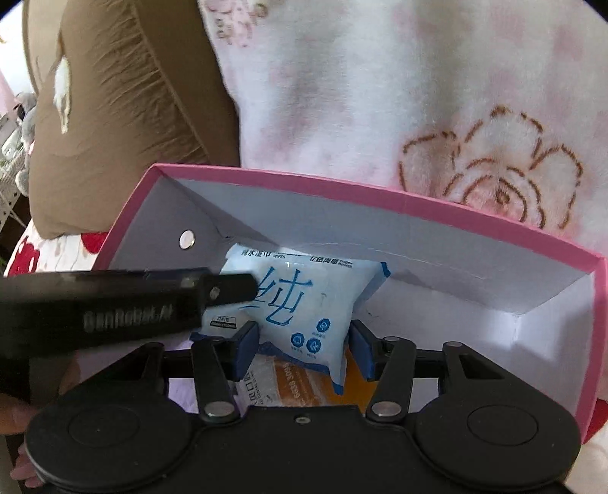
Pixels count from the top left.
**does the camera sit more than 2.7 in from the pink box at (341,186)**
yes

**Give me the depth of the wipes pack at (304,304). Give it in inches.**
5 in

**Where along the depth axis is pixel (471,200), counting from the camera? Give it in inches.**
4 in

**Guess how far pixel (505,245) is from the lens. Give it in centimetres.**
10 cm

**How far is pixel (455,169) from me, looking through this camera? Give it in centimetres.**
11 cm

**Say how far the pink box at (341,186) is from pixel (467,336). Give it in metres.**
0.14 m

